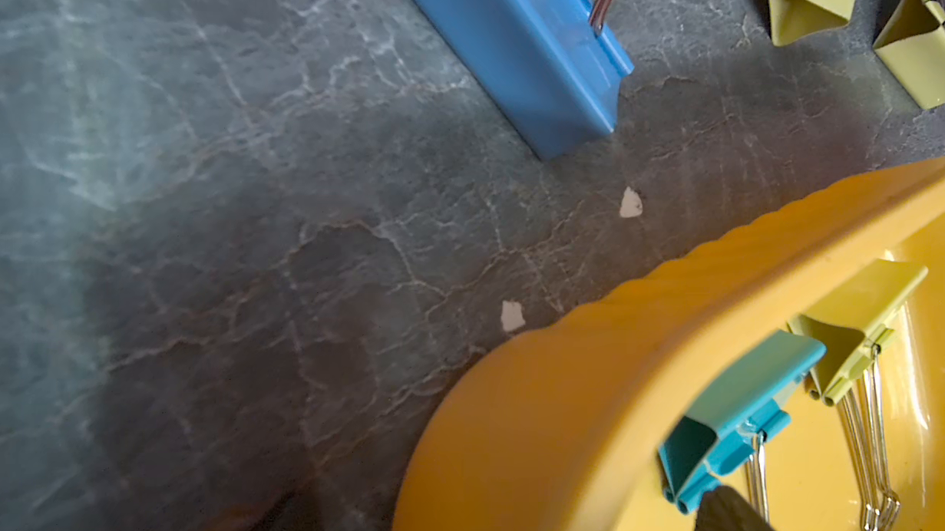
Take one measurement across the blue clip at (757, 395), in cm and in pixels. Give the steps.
Real size ≈ 5.9 cm
Endpoints: (665, 484), (815, 341)
Size in the image = √((815 − 665)² + (484 − 341)²) = 207 px
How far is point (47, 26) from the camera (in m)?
0.083
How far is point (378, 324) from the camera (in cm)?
10.8
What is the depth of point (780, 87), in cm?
19.1
